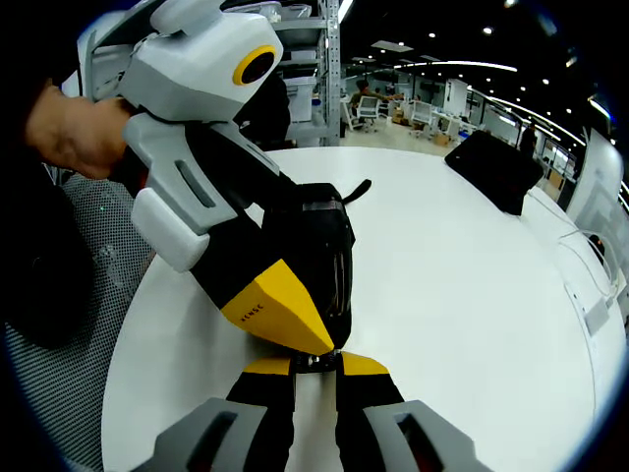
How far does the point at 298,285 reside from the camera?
0.08 m

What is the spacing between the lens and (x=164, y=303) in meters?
0.15

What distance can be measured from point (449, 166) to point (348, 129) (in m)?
3.71

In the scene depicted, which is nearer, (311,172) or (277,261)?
(277,261)

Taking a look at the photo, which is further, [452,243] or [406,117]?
[406,117]

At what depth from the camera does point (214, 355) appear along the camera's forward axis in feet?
0.41

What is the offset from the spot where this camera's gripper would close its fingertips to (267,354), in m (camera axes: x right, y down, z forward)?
(-0.038, 0.011, 0.004)

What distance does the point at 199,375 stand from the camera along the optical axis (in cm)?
11.3

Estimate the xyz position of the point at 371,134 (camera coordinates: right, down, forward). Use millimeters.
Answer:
(991, -2079, 3236)

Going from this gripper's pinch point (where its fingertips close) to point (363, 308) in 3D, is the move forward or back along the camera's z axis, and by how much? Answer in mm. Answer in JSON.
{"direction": "forward", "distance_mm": 30}

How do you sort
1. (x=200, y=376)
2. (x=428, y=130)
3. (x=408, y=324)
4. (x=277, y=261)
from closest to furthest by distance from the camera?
(x=277, y=261), (x=200, y=376), (x=408, y=324), (x=428, y=130)

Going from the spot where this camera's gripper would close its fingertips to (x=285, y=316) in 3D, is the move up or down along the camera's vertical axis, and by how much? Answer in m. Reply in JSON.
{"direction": "up", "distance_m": 0.038}

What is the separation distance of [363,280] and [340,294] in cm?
7.8

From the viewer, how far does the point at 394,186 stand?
0.30m

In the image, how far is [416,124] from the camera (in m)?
3.58

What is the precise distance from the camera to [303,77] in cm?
73.2

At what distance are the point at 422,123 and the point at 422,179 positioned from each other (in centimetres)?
445.5

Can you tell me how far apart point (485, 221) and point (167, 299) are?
0.42m

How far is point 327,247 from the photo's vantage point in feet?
0.30

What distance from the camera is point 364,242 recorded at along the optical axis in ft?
0.69

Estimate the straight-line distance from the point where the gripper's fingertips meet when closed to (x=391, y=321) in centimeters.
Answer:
5.7

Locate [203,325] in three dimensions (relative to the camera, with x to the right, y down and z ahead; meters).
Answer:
(-0.091, 0.061, 0.143)

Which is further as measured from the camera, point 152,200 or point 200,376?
point 200,376

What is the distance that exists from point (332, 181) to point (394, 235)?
5.72 inches

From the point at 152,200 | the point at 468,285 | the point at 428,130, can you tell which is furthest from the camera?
the point at 428,130

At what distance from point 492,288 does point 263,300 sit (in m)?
0.22

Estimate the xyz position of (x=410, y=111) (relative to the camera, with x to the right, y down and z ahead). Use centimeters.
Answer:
(207.3, -306.8, 352.8)
